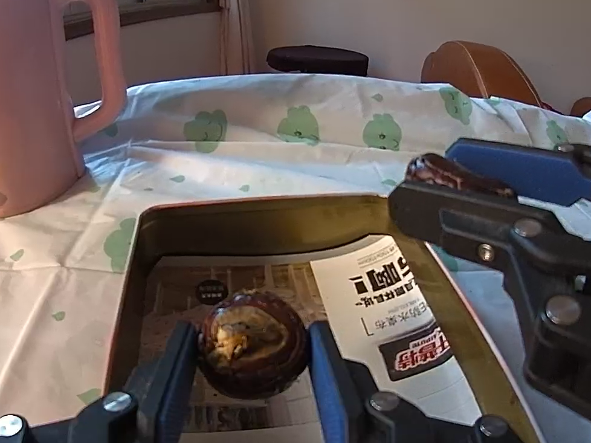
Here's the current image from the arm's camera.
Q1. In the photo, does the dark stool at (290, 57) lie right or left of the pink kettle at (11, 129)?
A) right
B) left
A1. A)

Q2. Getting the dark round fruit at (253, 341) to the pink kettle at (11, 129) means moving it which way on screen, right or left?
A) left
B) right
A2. A)

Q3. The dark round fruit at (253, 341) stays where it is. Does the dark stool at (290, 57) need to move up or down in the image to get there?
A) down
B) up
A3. A)

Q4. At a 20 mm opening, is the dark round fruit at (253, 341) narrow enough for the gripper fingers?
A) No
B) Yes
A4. A)

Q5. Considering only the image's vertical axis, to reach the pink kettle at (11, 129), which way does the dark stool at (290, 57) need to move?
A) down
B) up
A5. A)

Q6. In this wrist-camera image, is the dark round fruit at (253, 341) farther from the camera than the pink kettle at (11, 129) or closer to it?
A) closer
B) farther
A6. A)

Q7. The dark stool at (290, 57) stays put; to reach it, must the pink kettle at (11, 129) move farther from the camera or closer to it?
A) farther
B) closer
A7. A)

